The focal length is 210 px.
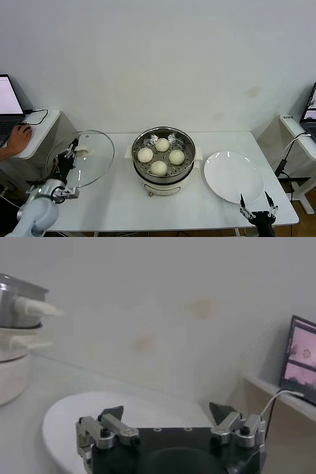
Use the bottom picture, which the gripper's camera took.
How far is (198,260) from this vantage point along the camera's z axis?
697 millimetres

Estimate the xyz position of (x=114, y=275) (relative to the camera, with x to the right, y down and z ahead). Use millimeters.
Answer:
(-137, -252, 676)

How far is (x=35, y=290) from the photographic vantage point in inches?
14.08

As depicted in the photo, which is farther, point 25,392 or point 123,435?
point 25,392

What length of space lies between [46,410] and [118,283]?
17.34 inches

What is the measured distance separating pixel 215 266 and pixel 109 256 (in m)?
0.346

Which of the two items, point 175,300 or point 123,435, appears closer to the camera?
point 123,435

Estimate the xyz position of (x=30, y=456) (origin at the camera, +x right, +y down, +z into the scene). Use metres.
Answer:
(-0.180, 0.142, 0.292)

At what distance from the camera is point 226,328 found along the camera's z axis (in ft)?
2.469

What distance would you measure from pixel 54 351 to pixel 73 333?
0.089 m

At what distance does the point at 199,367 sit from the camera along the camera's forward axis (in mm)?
767

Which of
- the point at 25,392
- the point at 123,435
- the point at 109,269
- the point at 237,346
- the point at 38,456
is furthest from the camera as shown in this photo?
the point at 237,346

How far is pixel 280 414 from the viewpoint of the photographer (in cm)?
82.0

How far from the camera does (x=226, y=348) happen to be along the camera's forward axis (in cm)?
76.7

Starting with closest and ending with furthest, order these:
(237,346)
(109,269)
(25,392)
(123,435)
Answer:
(123,435) < (25,392) < (109,269) < (237,346)

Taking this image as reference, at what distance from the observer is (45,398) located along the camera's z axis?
456 mm

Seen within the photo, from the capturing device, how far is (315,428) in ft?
2.792

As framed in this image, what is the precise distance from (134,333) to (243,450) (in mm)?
604

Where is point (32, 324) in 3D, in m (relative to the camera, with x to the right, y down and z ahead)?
(-0.230, -0.057, 0.384)

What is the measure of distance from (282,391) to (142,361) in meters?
0.438

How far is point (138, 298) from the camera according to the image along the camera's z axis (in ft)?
2.285

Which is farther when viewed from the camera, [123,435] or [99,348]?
[99,348]

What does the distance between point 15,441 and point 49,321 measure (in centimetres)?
45.4
